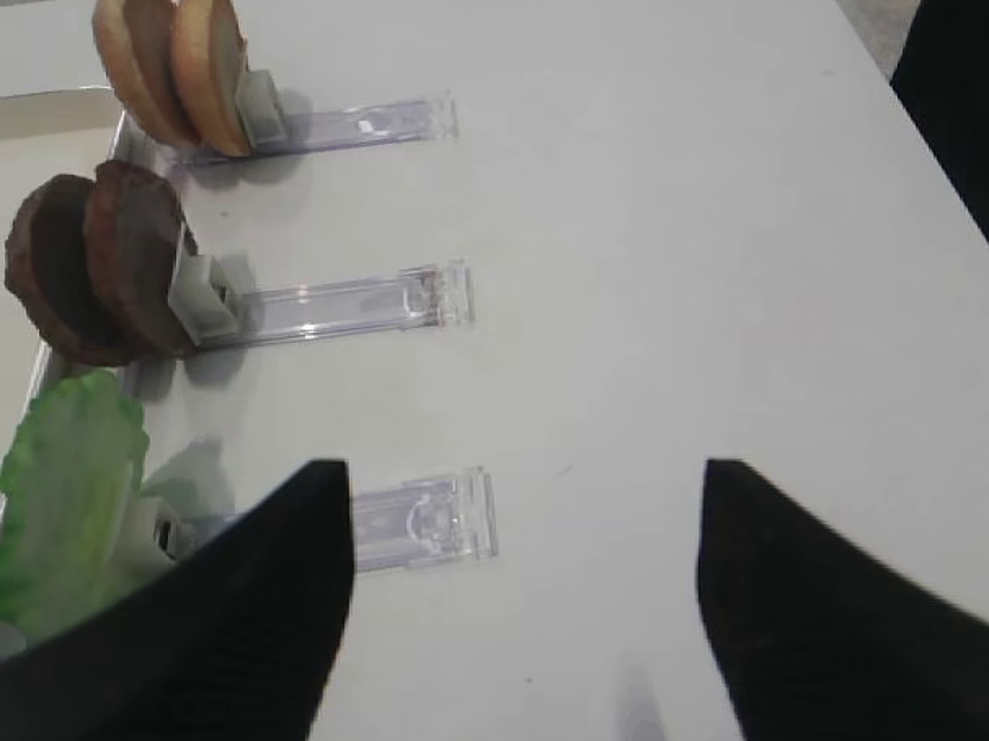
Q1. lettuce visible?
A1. yep

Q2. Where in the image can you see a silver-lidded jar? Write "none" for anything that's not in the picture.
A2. none

